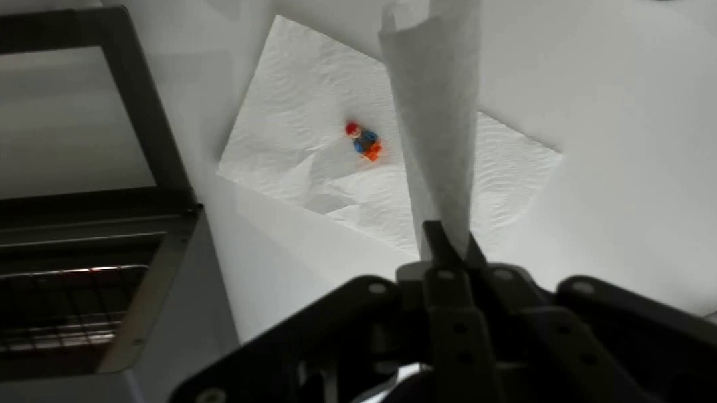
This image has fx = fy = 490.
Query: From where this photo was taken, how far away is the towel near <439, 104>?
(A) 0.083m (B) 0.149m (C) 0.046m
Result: (B) 0.149m
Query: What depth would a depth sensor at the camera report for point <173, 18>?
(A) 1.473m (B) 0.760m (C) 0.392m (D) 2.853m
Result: (C) 0.392m
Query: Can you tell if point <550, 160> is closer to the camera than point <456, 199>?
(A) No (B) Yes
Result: (A) No
